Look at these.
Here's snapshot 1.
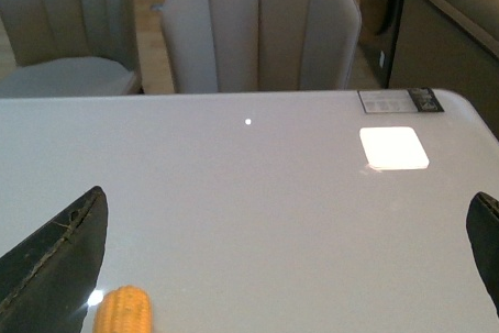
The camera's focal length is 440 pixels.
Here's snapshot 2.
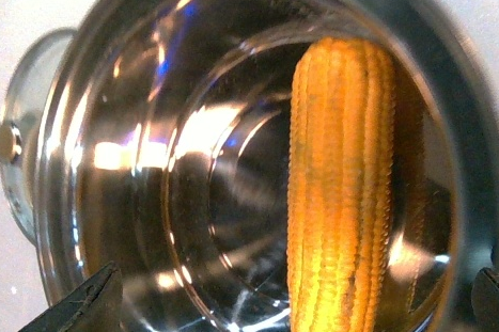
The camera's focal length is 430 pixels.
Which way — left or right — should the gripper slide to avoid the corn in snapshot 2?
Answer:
left
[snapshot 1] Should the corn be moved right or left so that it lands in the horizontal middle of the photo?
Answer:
right
